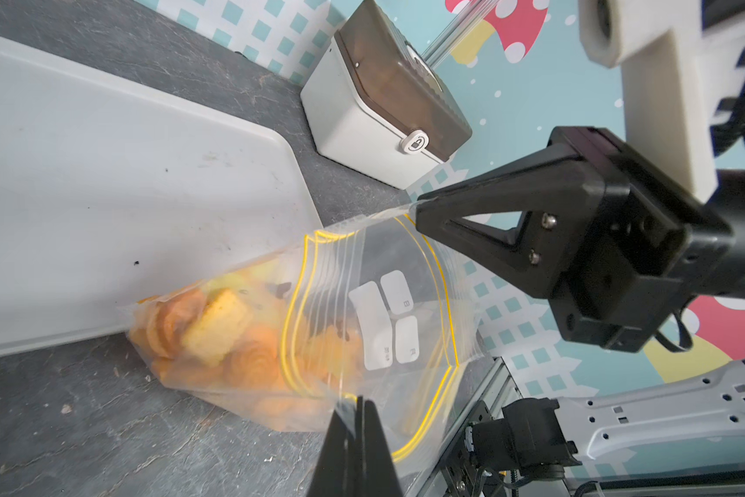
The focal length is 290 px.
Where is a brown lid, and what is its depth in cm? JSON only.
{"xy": [398, 85], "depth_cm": 48.5}
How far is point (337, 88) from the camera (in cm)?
52.8
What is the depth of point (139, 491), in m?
0.197
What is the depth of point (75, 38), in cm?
32.3
